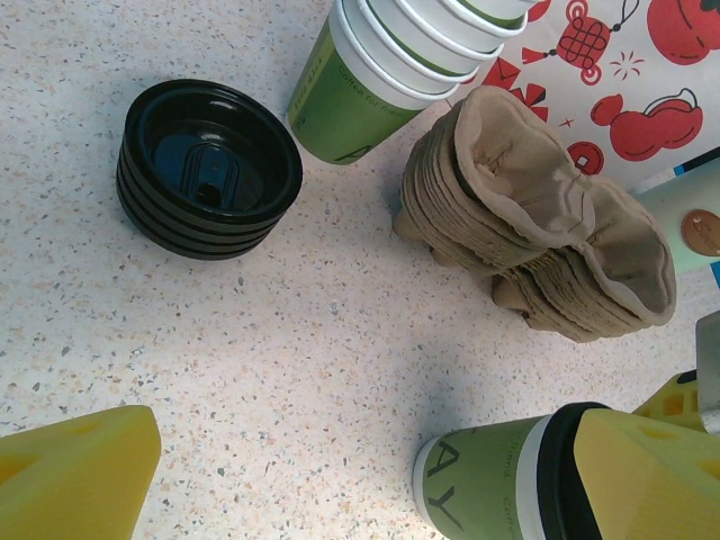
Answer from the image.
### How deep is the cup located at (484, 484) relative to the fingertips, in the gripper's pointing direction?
roughly 80 mm

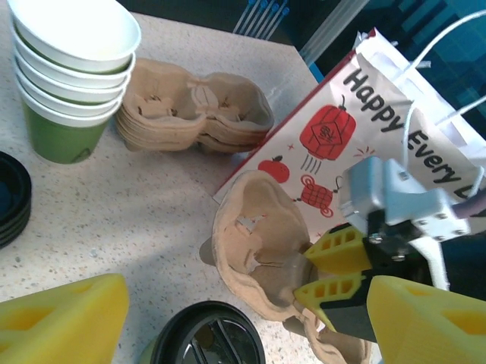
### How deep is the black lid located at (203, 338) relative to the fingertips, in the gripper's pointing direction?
roughly 67 mm

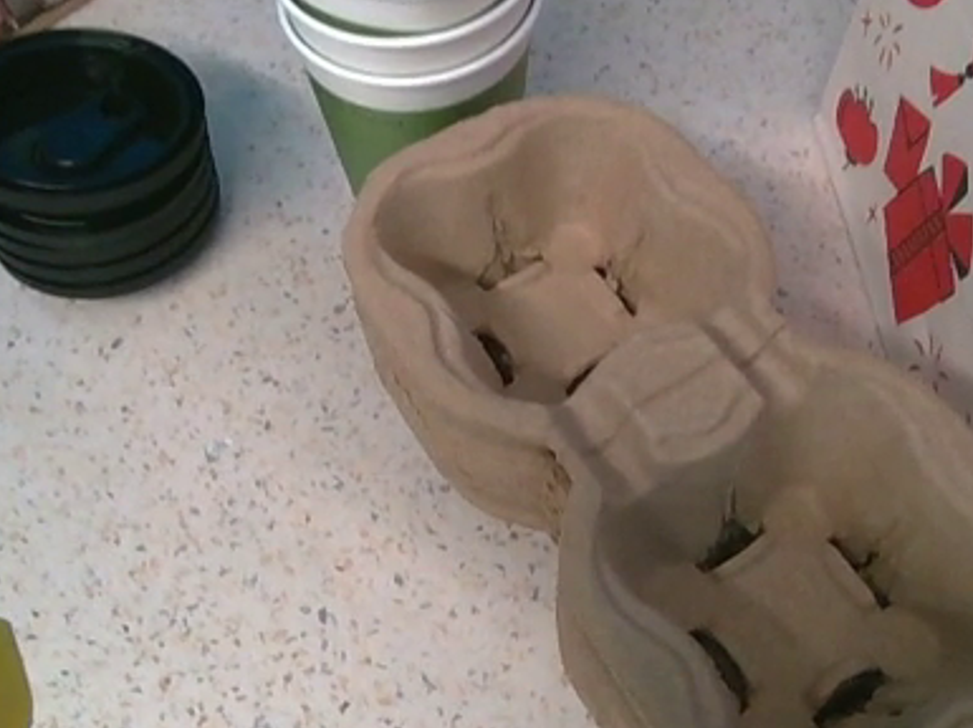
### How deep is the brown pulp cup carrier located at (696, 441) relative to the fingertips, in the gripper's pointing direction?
roughly 130 mm

